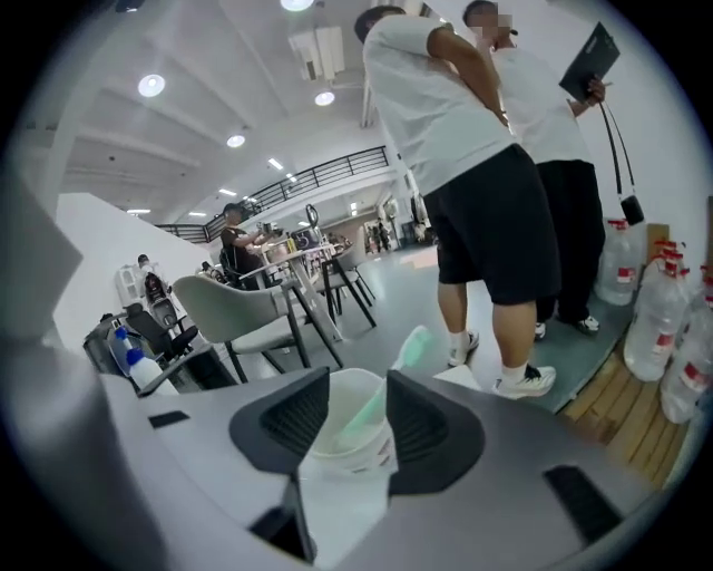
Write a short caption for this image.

Gripper holding a cup in a busy workspace

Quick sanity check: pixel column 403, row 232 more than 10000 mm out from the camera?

No

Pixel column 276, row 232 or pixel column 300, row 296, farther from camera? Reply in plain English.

The farther one is pixel column 276, row 232.

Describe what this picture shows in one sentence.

A gripper holds a white cup with a pale green toothbrush-like item in it, while two people in white shirts stand nearby in a large bright room with chairs, a table and big clear bottles.

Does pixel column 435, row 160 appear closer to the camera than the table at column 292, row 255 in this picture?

Yes

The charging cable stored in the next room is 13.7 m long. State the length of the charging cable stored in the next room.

The charging cable is 13.7 m long.

